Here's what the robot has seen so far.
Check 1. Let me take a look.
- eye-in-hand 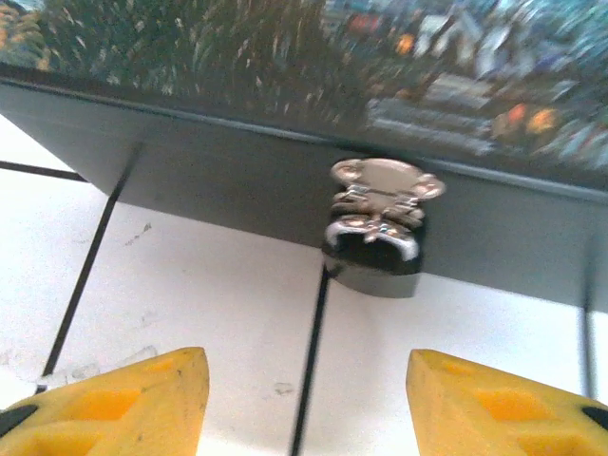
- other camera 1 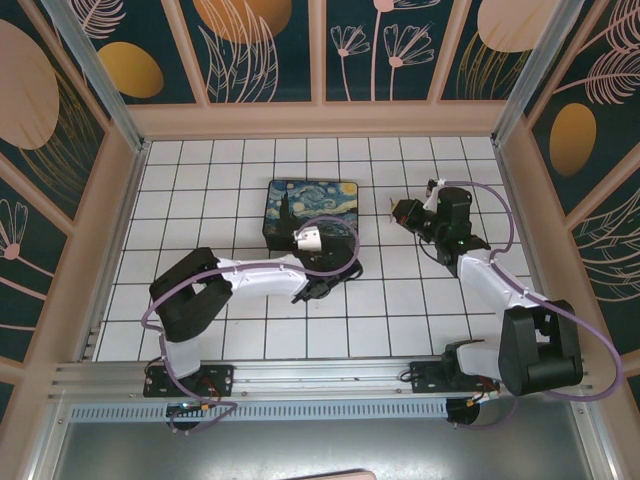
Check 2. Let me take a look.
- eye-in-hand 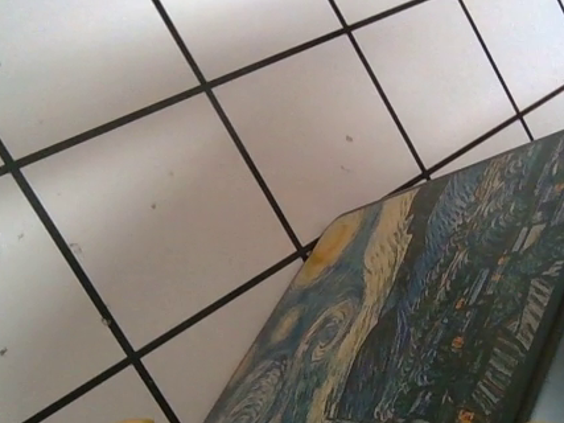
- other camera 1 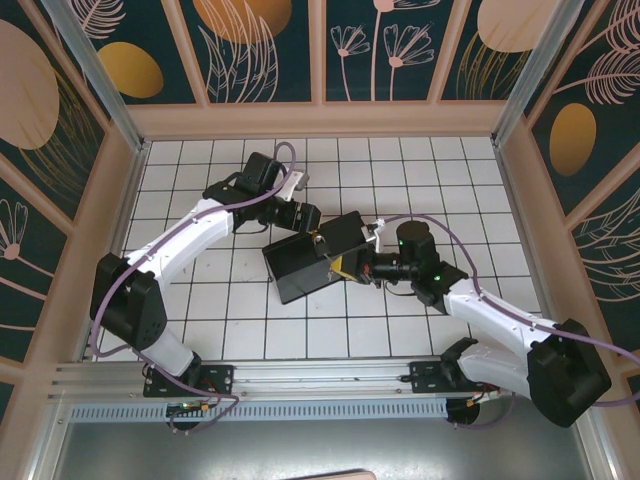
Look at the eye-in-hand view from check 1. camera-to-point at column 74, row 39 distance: 8.7 cm
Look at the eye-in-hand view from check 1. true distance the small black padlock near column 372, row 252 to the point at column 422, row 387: 3.6 cm
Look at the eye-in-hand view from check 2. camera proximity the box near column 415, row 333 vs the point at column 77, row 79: The box near column 415, row 333
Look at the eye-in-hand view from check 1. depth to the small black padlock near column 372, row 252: 10.4 cm
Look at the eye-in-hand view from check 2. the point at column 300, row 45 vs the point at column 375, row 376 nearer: The point at column 375, row 376
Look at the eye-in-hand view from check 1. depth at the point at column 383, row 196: 8.7 cm
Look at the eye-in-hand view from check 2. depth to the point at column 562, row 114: 38.1 cm
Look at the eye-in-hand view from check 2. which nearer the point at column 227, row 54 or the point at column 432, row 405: The point at column 432, row 405
